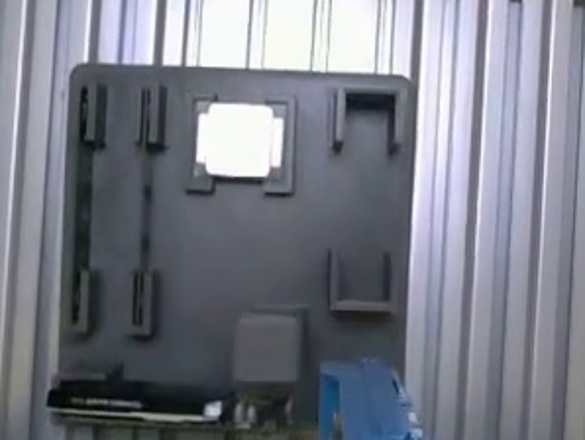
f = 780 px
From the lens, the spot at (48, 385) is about 46.4 centimeters away.
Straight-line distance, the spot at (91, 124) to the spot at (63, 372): 14.5 centimeters.
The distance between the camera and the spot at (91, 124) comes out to 44.3 centimeters.
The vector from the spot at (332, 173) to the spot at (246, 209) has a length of 5.5 centimeters.
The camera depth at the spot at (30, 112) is 47.3 centimeters.
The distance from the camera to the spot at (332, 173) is 46.1 centimeters.
